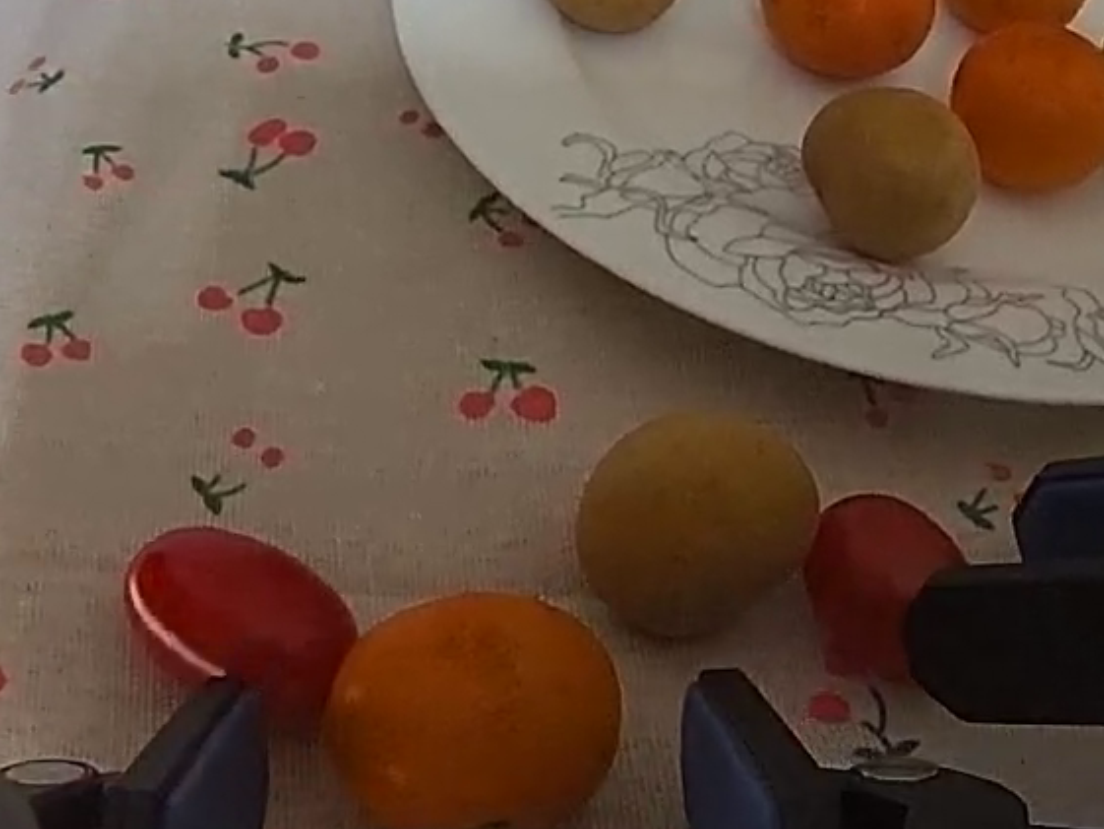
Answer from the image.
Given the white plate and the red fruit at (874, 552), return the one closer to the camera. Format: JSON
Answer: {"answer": "red fruit"}
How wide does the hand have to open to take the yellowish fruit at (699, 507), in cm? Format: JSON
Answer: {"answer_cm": 3.1}
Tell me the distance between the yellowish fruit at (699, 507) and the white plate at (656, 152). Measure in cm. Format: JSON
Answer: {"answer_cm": 8.3}
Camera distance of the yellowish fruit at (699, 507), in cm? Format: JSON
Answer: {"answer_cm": 17.7}
